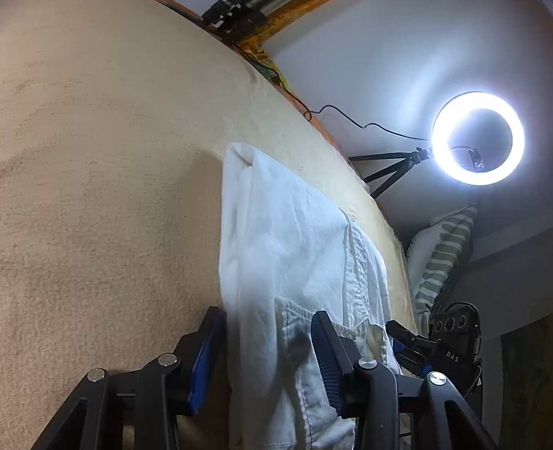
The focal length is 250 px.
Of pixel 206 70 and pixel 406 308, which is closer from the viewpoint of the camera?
pixel 206 70

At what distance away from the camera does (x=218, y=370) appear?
10.5 cm

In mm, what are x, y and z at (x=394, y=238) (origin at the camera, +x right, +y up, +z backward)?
(381, -38, -722)

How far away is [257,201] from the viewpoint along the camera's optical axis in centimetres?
13.6

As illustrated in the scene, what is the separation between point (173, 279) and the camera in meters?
0.11

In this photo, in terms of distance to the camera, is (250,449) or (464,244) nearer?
(250,449)

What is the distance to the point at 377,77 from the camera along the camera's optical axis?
15.79 inches

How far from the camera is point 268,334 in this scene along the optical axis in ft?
0.34

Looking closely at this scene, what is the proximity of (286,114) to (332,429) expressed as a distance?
1.145ft

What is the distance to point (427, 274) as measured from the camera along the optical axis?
2.715 ft

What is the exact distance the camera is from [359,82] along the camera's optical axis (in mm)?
417

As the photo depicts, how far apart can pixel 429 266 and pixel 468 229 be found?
241 millimetres

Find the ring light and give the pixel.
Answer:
(477, 138)

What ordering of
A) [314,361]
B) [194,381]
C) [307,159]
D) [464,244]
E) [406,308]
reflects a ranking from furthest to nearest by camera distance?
[464,244]
[406,308]
[307,159]
[314,361]
[194,381]

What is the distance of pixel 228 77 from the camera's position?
9.14 inches

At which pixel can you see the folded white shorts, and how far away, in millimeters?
(291, 252), 139 millimeters

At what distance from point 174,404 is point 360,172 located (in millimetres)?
679

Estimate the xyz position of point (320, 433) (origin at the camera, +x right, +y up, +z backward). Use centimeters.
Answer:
(2.5, -10.7, -9.1)

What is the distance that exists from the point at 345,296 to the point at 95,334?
0.16 metres

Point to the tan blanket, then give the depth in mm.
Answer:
[61,212], 73 mm
